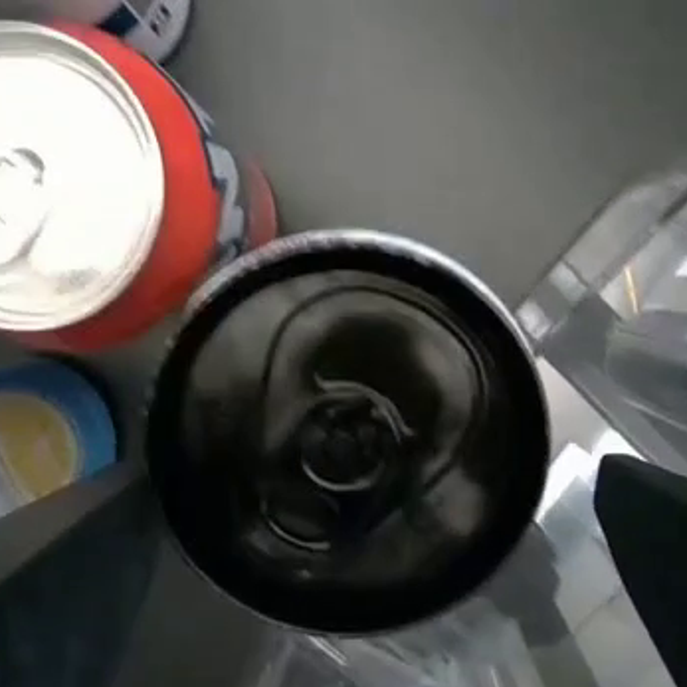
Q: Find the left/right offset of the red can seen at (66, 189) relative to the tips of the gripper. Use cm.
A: 5.7 cm left
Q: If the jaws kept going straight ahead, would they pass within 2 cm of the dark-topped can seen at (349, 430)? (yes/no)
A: yes
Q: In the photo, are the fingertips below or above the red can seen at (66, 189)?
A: below
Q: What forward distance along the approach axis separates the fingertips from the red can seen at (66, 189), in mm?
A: 24 mm
